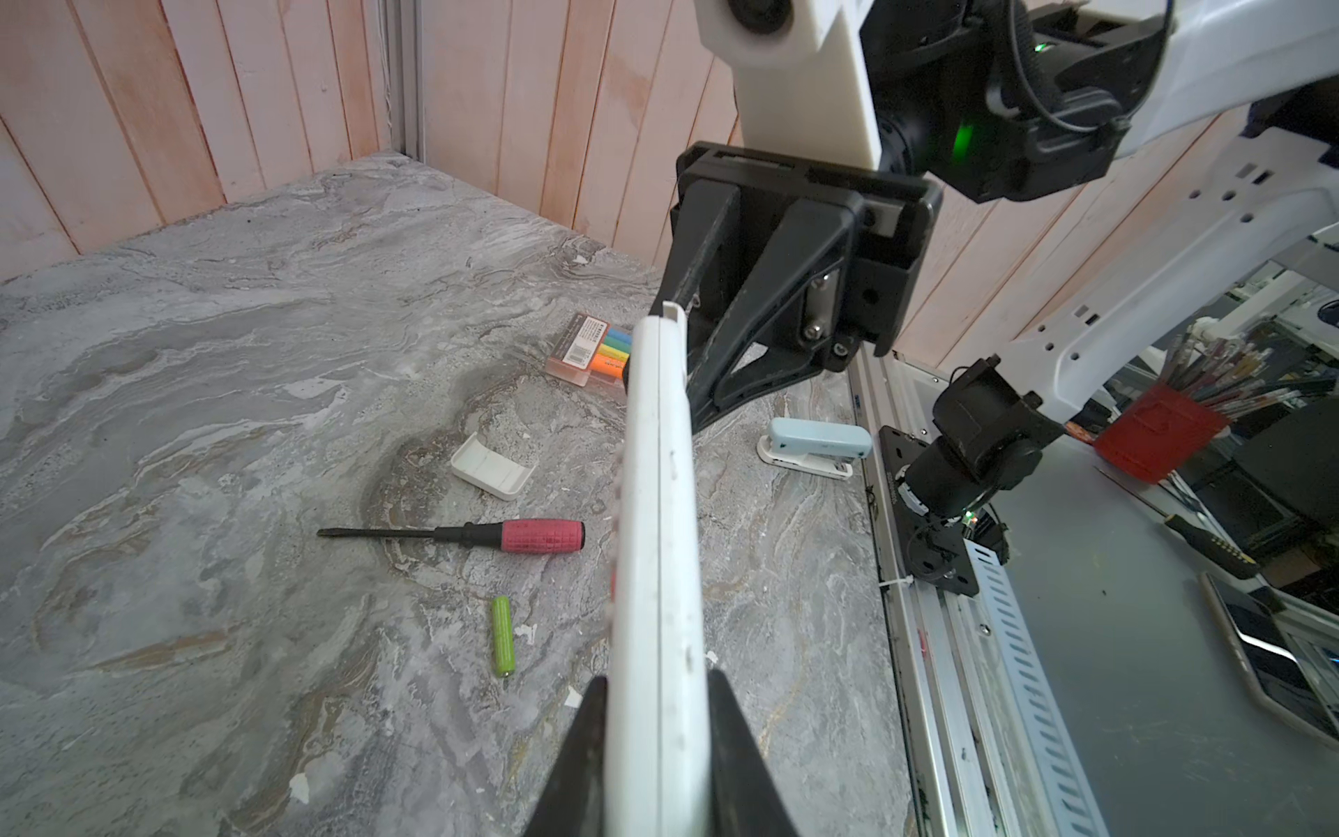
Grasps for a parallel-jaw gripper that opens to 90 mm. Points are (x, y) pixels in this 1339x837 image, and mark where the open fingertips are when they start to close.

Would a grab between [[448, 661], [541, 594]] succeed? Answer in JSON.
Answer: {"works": true}

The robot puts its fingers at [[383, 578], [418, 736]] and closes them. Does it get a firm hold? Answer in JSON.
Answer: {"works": false, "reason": "misses"}

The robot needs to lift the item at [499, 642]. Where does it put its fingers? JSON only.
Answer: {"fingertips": [[471, 644], [529, 634]]}

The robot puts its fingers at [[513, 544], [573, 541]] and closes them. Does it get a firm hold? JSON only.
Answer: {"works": false, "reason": "too_narrow"}

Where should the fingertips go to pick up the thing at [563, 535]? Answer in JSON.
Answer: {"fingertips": [[477, 563], [483, 515]]}

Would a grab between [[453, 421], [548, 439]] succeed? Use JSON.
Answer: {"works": false, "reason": "misses"}

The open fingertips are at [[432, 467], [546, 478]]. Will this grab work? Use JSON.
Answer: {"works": true}

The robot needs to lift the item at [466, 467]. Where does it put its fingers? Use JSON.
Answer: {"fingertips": [[454, 444], [527, 501]]}

